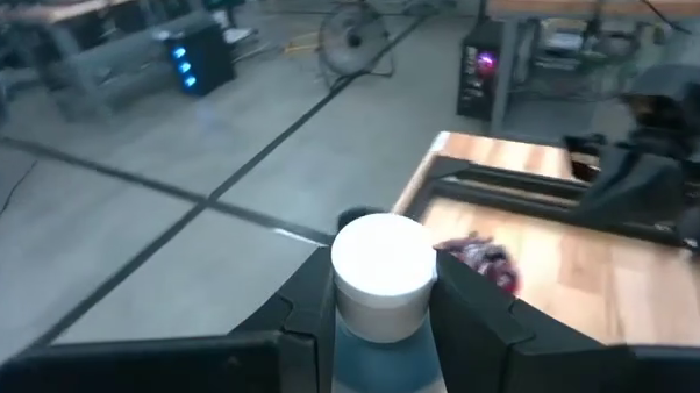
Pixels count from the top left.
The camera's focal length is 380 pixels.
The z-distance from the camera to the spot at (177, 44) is 2.94 meters.
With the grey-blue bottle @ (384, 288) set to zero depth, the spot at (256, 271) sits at 1.53 meters.
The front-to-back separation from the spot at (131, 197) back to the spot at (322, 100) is 0.75 meters.
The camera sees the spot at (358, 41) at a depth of 2.94 meters.
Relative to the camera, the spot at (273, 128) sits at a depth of 2.63 meters.
